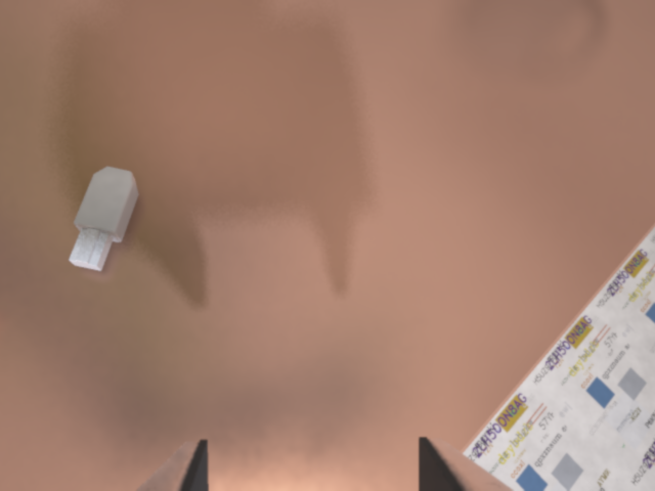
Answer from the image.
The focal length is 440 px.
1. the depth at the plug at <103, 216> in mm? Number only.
177
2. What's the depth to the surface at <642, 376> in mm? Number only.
1107
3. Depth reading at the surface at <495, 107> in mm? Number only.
256
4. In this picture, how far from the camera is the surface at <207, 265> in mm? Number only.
192
